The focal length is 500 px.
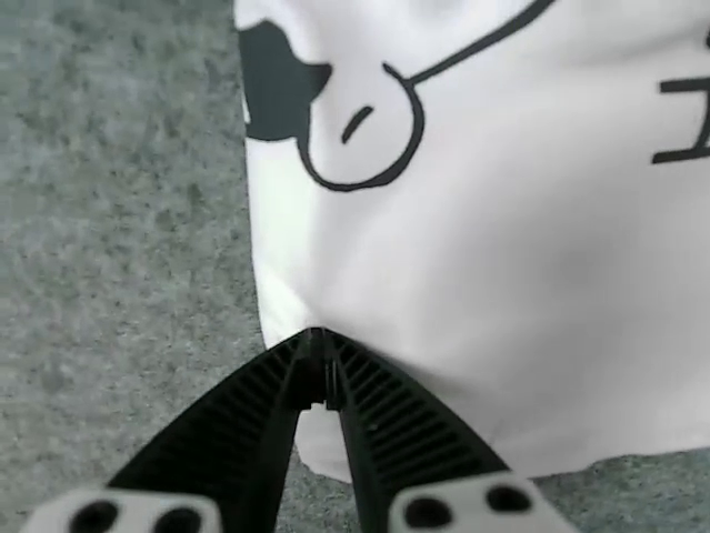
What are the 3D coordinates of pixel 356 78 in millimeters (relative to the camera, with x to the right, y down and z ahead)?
(0, -39, 104)

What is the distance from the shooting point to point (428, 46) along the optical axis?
0.101 metres

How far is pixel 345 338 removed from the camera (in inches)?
5.08

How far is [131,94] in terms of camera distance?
0.117m

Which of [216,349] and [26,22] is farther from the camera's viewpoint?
[216,349]

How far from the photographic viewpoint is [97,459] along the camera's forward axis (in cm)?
17.0

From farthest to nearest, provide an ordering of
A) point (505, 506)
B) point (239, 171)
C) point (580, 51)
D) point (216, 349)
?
point (216, 349), point (239, 171), point (580, 51), point (505, 506)

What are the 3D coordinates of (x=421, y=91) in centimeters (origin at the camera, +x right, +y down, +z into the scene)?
(1.4, -3.6, 10.5)

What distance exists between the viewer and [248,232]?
133 millimetres

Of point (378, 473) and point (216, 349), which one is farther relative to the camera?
point (216, 349)

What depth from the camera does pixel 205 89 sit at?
11.6 centimetres

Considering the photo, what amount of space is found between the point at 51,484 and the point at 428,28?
188 mm

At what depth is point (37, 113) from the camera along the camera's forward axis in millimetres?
119

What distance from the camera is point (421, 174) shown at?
0.112m

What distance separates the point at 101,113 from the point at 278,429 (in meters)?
0.084

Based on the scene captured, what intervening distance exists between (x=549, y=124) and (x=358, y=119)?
0.130 ft

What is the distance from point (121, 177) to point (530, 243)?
10.1cm

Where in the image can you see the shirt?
[500, 279]
